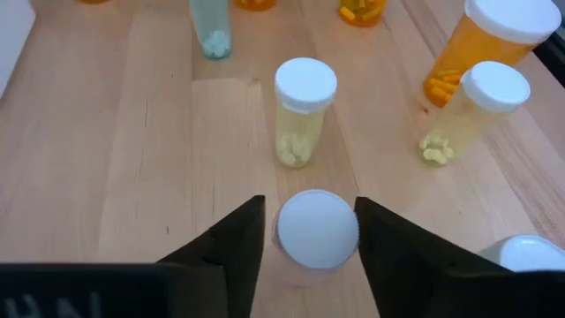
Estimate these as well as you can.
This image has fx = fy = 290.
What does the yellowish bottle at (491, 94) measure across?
1.0 inches
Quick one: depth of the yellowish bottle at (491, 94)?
5.1 inches
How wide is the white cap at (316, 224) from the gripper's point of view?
1.0 inches
